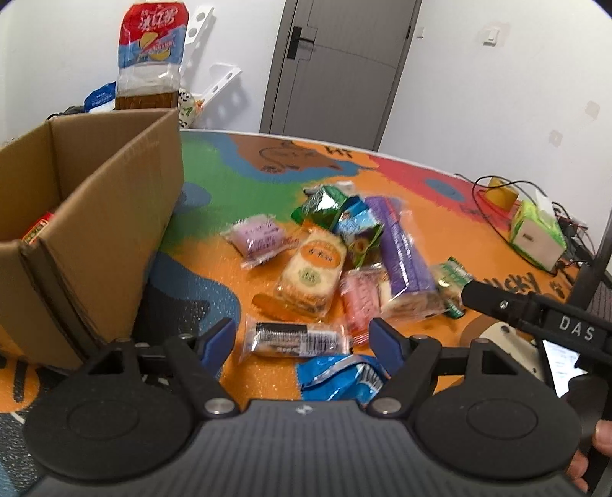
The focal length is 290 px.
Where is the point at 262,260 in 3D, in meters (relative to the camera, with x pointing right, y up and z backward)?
(-0.029, -0.003, -0.202)

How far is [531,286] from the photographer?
29.5cm

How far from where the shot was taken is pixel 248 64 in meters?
1.46

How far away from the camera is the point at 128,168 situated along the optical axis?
0.12m

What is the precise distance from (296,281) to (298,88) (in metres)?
1.80

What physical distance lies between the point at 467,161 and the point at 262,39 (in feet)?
4.51

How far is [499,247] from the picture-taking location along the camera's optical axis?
1.169 feet

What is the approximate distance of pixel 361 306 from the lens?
18.1 centimetres

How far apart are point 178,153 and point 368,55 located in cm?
185.3

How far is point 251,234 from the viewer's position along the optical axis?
213 mm

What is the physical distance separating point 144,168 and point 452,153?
1.40 m

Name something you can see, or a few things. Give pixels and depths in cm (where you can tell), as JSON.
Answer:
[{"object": "red packet", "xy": [36, 229]}, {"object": "dark bar", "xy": [292, 340], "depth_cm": 16.0}, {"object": "blue crinkled packet", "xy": [340, 376], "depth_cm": 13.9}, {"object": "cardboard box", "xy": [95, 237], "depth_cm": 9.5}]

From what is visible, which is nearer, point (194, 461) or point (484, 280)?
point (194, 461)

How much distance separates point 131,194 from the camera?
0.13m

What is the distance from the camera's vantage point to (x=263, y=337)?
0.16 metres

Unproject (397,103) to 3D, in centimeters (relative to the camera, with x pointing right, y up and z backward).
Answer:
(63.7, 103.3, -166.0)

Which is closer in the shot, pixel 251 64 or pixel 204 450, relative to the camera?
pixel 204 450
